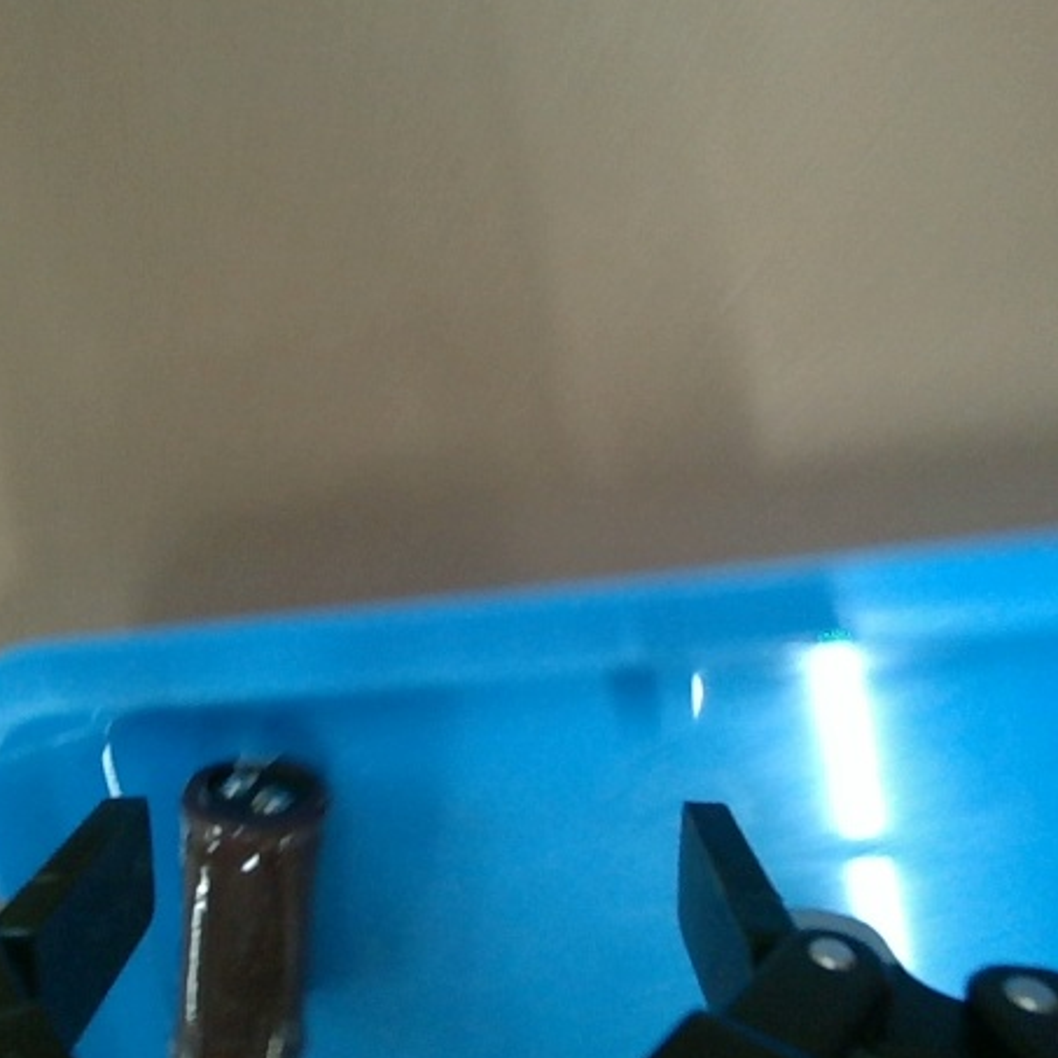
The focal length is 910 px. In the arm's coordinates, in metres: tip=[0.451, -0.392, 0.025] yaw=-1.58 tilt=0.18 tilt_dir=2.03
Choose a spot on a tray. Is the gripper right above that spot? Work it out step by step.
Tray: pixel (538, 713)
Where the gripper would land: (445, 781)
Offset right in the picture ≈ 0.020 m
Offset up in the picture ≈ 0.016 m
Picture right, in the arm's axes = (cos(yaw), sin(yaw)) = (cos(-1.58), sin(-1.58)) = (-0.009, -1.000)
Picture up, in the arm's axes = (-sin(yaw), cos(yaw)) = (1.000, -0.009)
Move = offset right · picture right + offset up · picture up = 0.020 · (-0.009, -1.000) + 0.016 · (1.000, -0.009) = (0.016, -0.020) m
New position = tip + move = (0.451, -0.392) + (0.016, -0.020) = (0.467, -0.412) m
Distance to move = √(0.016² + (-0.020)²) = 0.026 m
Lined up (within 0.02 m)? 0.026 ≥ 0.02, so no
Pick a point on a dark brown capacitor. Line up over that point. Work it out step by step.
Dark brown capacitor: pixel (251, 900)
Where the gripper would land: (445, 781)
Offset right in the picture ≈ -0.037 m
Offset up in the picture ≈ -0.018 m
Picture right, in the arm's axes = (cos(yaw), sin(yaw)) = (cos(-1.58), sin(-1.58)) = (-0.009, -1.000)
Picture up, in the arm's axes = (-sin(yaw), cos(yaw)) = (1.000, -0.009)
Move = offset right · picture right + offset up · picture up = -0.037 · (-0.009, -1.000) + (-0.018) · (1.000, -0.009) = (-0.018, 0.037) m
New position = tip + move = (0.451, -0.392) + (-0.018, 0.037) = (0.433, -0.355) m
Distance to move = √((-0.018)² + 0.037²) = 0.041 m
Already lined up (within 0.02 m)? 0.041 ≥ 0.02, so no
